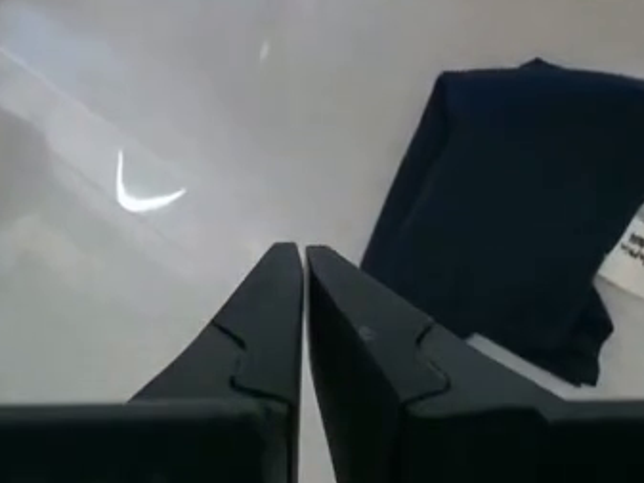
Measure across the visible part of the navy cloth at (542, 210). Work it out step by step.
Actual size ~ 14.6 cm
Edges: (488, 337), (601, 72)
Size in the image = sqrt((601 - 488)**2 + (337 - 72)**2) = 288 px
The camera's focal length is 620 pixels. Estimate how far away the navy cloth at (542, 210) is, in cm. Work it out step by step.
Depth = focal length * actual size / size in the image = 620 * 14.6 / 288 = 31.4 cm
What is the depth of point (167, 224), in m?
0.425
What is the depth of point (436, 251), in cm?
31.9
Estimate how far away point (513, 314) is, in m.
0.300
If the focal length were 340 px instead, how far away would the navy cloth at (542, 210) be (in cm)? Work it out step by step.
Depth = focal length * actual size / size in the image = 340 * 14.6 / 288 = 17.2 cm
